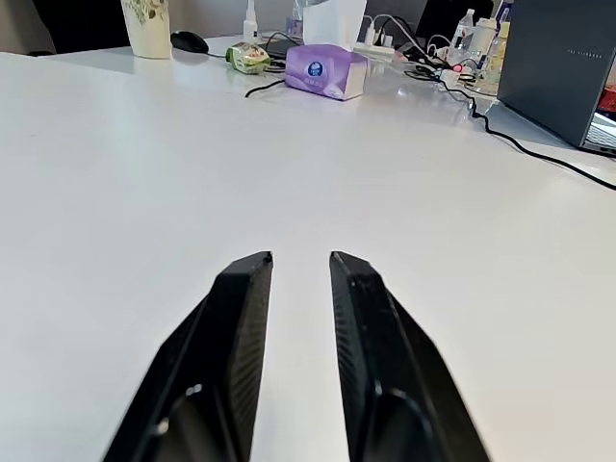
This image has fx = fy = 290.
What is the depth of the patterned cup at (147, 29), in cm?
49.0
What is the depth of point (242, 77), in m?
0.52
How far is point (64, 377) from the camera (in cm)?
10.9
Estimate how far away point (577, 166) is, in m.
0.36
